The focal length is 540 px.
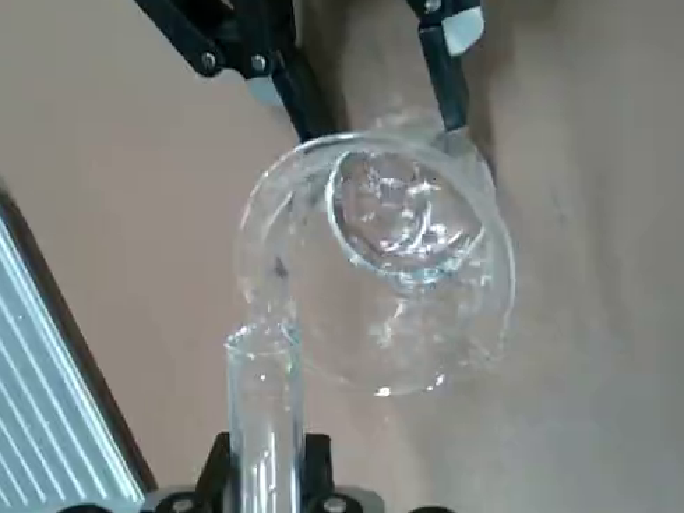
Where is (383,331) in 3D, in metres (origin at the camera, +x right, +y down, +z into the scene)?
(0.019, 0.036, 0.258)

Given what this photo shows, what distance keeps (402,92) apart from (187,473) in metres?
0.258

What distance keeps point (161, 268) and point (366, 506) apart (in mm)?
206

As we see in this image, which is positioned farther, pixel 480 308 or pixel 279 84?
pixel 480 308

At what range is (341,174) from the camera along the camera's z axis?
0.772 ft

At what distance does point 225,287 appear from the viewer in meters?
0.276

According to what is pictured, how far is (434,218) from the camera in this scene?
23.6 cm

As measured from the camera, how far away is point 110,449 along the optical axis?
12.89 inches

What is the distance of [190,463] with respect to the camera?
32.4 cm

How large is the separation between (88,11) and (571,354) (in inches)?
10.58

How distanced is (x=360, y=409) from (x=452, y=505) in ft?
0.242

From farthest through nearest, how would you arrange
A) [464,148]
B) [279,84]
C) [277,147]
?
1. [277,147]
2. [464,148]
3. [279,84]

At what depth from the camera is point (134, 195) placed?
0.889 ft

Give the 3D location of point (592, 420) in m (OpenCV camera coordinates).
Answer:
(0.115, 0.076, 0.254)

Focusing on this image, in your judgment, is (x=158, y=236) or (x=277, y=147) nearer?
(x=277, y=147)

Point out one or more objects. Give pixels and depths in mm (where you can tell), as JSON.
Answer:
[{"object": "beaker", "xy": [392, 262]}, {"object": "test tube", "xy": [261, 424], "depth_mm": 134}]

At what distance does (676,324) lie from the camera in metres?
0.232

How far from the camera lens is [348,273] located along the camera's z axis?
0.838 feet
